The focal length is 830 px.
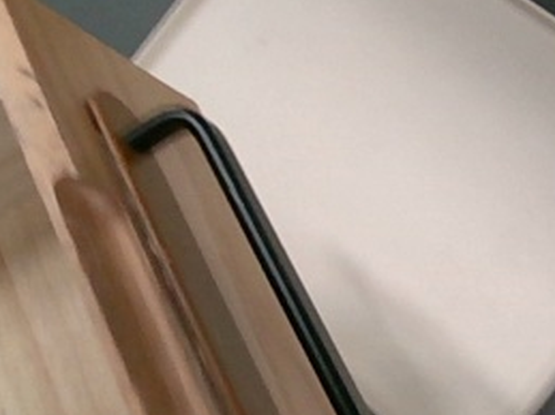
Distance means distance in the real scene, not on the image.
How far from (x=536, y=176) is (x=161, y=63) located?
29.3cm

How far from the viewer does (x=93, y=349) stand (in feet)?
1.150

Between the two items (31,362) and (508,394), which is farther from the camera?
(508,394)

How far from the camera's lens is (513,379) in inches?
19.67

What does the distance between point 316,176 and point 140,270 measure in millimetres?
353

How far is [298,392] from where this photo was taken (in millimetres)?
275

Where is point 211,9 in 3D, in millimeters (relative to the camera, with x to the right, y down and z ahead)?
(-48, -148, 629)

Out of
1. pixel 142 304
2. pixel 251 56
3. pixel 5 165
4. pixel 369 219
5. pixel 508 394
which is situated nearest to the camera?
pixel 142 304

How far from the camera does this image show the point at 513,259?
510 millimetres

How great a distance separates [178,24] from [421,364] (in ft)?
1.019

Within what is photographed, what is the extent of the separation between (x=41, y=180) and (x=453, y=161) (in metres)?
0.348

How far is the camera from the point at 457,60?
544mm

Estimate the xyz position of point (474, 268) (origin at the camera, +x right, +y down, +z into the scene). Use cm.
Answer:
(12.6, 3.9, 51.9)

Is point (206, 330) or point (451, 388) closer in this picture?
point (206, 330)

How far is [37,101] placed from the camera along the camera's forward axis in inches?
9.56

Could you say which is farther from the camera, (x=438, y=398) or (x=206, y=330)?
(x=438, y=398)

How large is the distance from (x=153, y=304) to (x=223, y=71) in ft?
1.344

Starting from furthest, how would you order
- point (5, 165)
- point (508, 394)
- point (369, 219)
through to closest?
point (369, 219) > point (508, 394) > point (5, 165)

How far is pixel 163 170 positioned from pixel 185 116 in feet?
0.073

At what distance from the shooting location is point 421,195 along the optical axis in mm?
541

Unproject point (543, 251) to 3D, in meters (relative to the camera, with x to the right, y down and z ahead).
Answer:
(0.166, 0.028, 0.502)

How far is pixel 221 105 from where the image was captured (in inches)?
24.10

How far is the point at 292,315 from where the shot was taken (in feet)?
0.826
